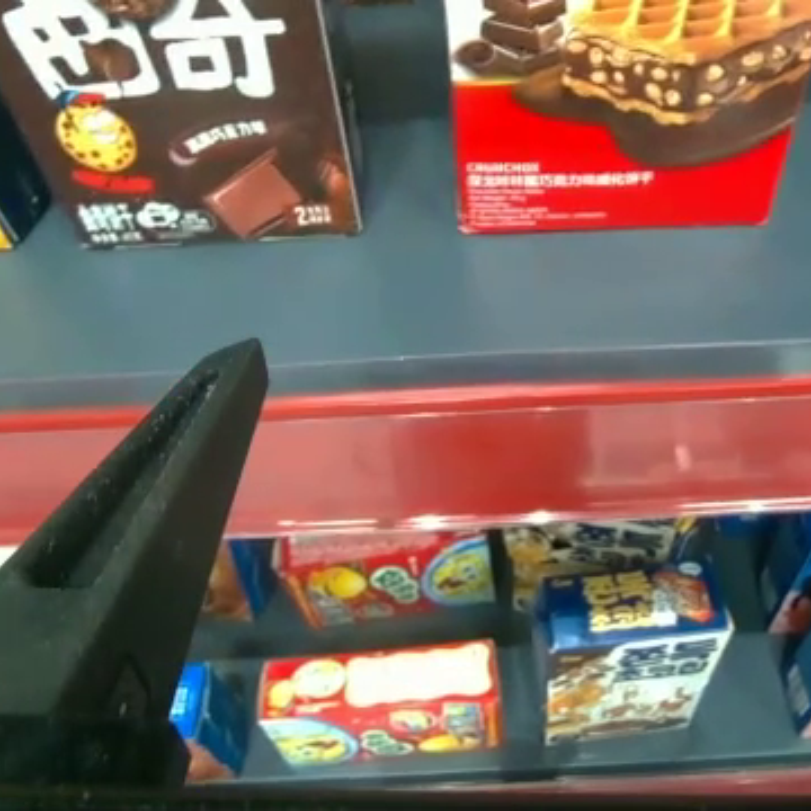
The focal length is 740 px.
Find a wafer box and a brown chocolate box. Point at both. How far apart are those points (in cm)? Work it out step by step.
Wafer box: pixel (625, 102), depth ~ 20.5 cm
Brown chocolate box: pixel (170, 113), depth ~ 21.0 cm
Difference across the image ~ 12.9 cm
Depth difference = 21.0 - 20.5 = 0.5 cm
Straight-line distance = sqrt(difference across the image**2 + depth difference**2) = sqrt(12.9**2 + 0.5**2) = 12.9 cm
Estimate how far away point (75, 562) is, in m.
0.083
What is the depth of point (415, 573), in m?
0.559
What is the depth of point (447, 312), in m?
0.221
